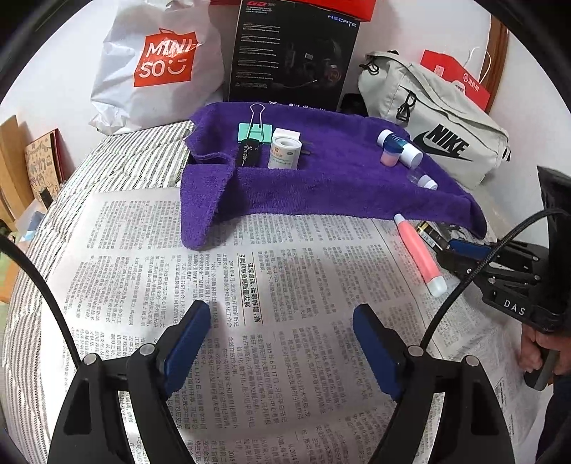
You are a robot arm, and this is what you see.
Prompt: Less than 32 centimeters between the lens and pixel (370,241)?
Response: yes

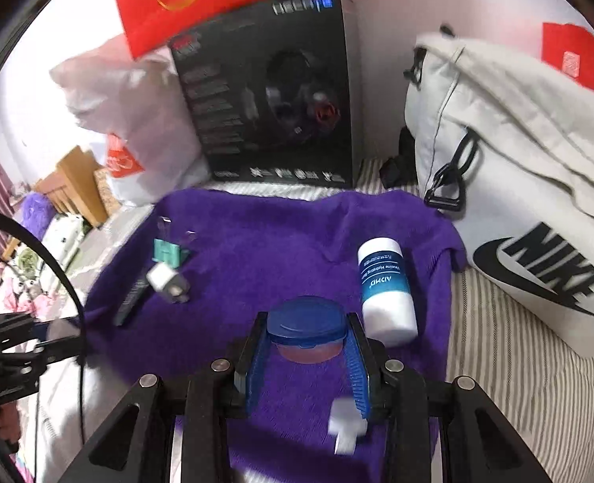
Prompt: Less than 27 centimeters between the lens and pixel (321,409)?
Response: yes

